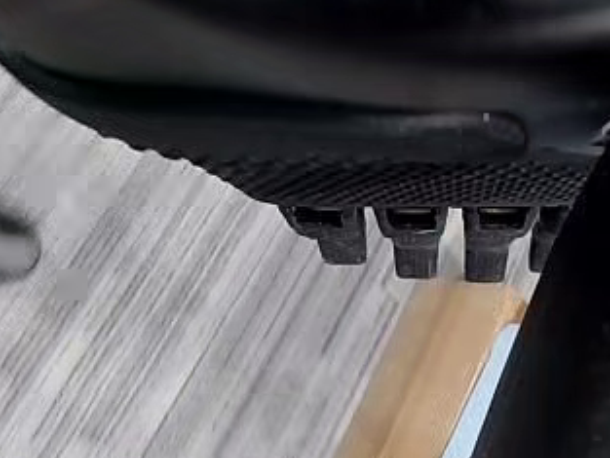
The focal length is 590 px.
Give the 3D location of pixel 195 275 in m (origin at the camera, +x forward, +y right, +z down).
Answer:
(0.723, -0.119, 0.057)

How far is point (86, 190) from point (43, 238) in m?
0.062

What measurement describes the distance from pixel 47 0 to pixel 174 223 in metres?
0.658

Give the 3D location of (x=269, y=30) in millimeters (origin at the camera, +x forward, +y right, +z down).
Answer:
(59, -3, -17)

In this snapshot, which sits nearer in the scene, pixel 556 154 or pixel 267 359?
pixel 556 154

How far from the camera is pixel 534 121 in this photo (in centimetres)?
5.9

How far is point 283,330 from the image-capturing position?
78.9cm

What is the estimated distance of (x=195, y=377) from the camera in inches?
28.51

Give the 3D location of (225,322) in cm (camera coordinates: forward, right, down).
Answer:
(74.4, -9.3, 11.5)

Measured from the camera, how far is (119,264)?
682mm

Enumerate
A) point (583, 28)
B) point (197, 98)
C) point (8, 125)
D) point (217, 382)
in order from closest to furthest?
point (583, 28)
point (197, 98)
point (8, 125)
point (217, 382)

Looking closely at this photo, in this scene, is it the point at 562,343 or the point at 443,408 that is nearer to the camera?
the point at 562,343

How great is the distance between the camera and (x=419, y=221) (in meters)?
0.136

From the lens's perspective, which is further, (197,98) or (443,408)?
(443,408)

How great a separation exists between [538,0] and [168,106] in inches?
1.60

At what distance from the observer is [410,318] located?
906mm

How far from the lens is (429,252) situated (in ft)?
0.560

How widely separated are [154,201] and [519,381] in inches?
25.88

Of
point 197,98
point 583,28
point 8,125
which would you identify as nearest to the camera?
point 583,28

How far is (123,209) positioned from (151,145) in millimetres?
625

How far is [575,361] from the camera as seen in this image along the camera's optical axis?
0.060 meters

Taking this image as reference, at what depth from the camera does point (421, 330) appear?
87.4 cm

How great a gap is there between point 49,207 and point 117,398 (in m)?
0.204
